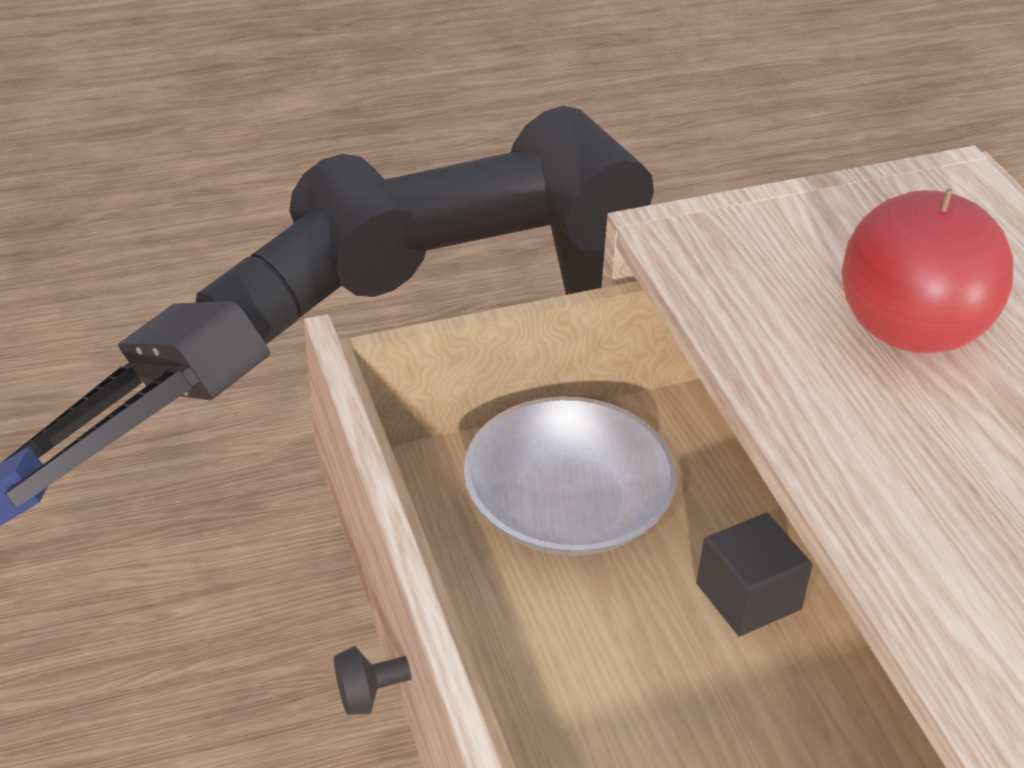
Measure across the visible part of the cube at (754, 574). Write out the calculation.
Physical span ≈ 4.7 cm
Endpoints: (733, 526), (775, 620)
Span in pixels = √((775 − 733)² + (620 − 526)²) = 103 px
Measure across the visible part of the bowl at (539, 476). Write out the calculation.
Physical span ≈ 10.1 cm
Endpoints: (465, 476), (676, 476)
Span in pixels = 676 − 465 = 211 px
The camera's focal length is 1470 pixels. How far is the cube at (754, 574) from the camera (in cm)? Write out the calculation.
Distance from the camera = focal length × physical span ÷ span in pixels = 1470 × 4.7 ÷ 103 = 67.1 cm
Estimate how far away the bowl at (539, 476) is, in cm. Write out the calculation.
Distance from the camera = focal length × physical span ÷ span in pixels = 1470 × 10.1 ÷ 211 = 70.4 cm
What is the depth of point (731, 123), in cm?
176.3
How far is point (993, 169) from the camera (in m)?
0.77
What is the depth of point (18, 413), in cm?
136.9
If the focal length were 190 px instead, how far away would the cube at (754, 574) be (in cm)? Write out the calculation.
Distance from the camera = focal length × physical span ÷ span in pixels = 190 × 4.7 ÷ 103 = 8.7 cm
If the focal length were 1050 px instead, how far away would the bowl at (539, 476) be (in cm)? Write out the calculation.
Distance from the camera = focal length × physical span ÷ span in pixels = 1050 × 10.1 ÷ 211 = 50.3 cm
